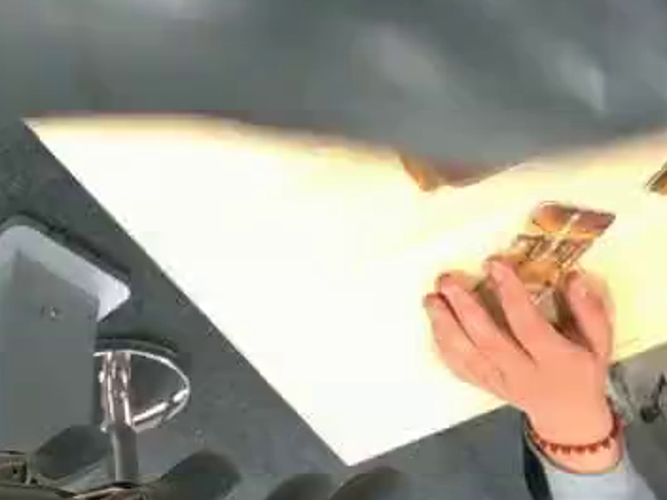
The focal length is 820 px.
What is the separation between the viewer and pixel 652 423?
84.0 centimetres

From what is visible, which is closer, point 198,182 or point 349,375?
point 198,182

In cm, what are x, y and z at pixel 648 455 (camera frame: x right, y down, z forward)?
(28.5, 19.2, 81.3)

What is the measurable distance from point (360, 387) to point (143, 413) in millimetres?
1333

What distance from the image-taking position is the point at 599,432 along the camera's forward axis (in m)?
0.59

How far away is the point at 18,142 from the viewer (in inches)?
48.03

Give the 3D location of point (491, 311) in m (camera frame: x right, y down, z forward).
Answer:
(0.093, 0.038, 0.525)

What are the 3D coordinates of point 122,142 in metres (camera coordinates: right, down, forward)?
(-0.100, -0.051, 0.378)

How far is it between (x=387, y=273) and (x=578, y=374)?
0.464 ft

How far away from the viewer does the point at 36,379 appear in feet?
3.97

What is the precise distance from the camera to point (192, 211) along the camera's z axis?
0.42m

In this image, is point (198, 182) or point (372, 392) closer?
point (198, 182)

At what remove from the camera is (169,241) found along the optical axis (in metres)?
0.43

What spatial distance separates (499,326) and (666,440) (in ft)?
1.32

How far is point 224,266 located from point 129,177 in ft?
0.28

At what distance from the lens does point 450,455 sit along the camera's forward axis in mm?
2296

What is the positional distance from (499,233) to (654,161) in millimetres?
87

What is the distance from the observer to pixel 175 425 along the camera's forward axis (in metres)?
1.90

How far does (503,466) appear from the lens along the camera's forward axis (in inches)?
94.92

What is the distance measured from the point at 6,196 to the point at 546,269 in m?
1.01
